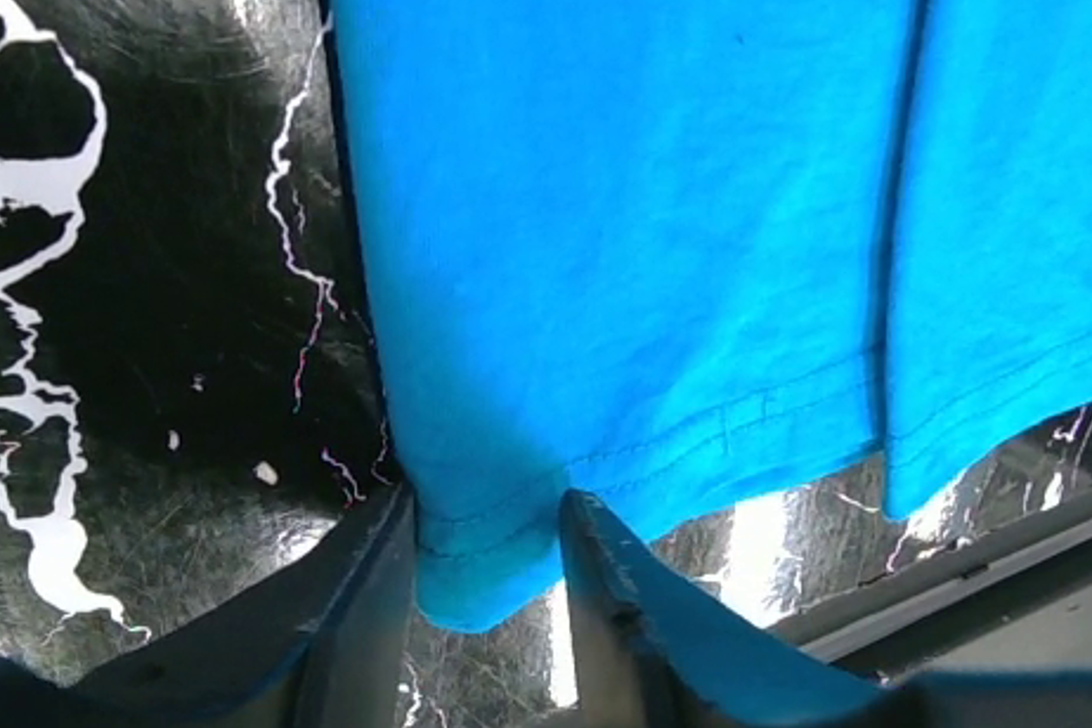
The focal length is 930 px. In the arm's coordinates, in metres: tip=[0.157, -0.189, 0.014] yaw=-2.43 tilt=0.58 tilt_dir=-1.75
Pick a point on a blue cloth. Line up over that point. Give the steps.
Blue cloth: pixel (639, 46)
Going straight down, the gripper lands at: (477, 510)
Gap right in the picture ≈ 0.026 m
Gap up in the picture ≈ 0.070 m
Picture right, in the arm's axes = (cos(yaw), sin(yaw)) = (cos(-2.43), sin(-2.43)) = (-0.757, -0.653)
Picture up, in the arm's axes = (-sin(yaw), cos(yaw)) = (0.653, -0.757)
Move = gap right × picture right + gap up × picture up = 0.026 × (-0.757, -0.653) + 0.070 × (0.653, -0.757) = (0.026, -0.070) m
Goal = tip + move = (0.157, -0.189) + (0.026, -0.070) = (0.183, -0.259) m
Distance to move = √(0.026² + (-0.070)²) = 0.075 m
Lined up before moving (within 0.02 m)? 0.075 ≥ 0.02, so no
